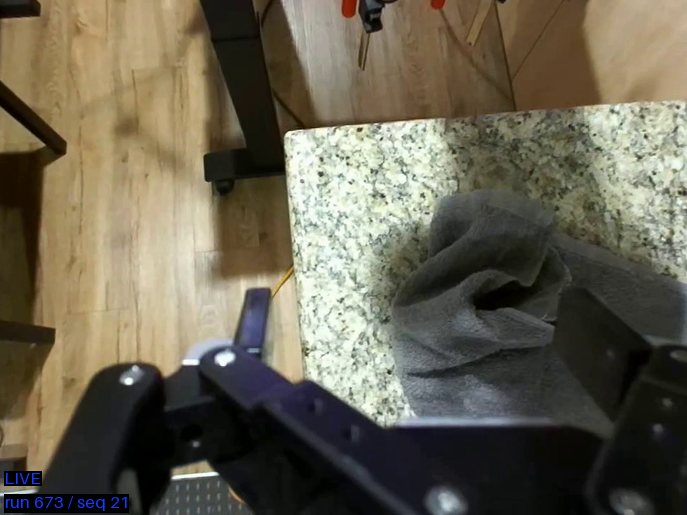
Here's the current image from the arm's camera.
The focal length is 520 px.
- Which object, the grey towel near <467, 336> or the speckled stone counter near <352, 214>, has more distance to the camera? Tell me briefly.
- The farther one is the speckled stone counter.
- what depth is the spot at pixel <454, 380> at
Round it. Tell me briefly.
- I'd say 0.51 m.
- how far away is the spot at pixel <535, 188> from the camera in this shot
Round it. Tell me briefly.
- Its depth is about 0.58 m.
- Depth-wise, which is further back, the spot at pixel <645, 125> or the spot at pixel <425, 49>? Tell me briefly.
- The spot at pixel <425, 49> lies farther out.
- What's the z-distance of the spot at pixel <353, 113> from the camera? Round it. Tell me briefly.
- About 1.49 m.
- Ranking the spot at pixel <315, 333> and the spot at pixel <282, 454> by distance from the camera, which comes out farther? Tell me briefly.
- The spot at pixel <315, 333> is farther.
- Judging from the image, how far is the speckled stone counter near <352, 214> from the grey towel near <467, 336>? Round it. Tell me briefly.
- I'd say 0.18 m.
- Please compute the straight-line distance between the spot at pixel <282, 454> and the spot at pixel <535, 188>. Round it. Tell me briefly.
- I get 0.54 m.
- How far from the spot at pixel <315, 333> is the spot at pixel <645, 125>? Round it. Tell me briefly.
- ~0.43 m
